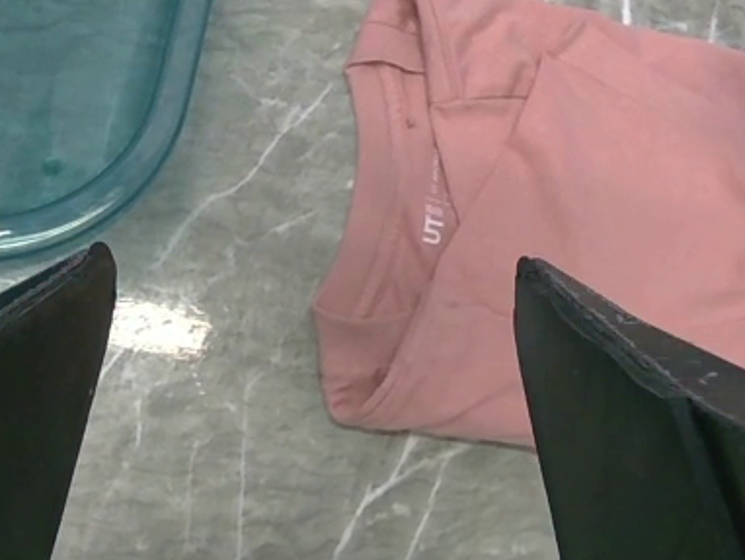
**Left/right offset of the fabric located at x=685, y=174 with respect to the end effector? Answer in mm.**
196 millimetres to the right

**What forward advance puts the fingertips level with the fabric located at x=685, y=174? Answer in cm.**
Around 19.5 centimetres

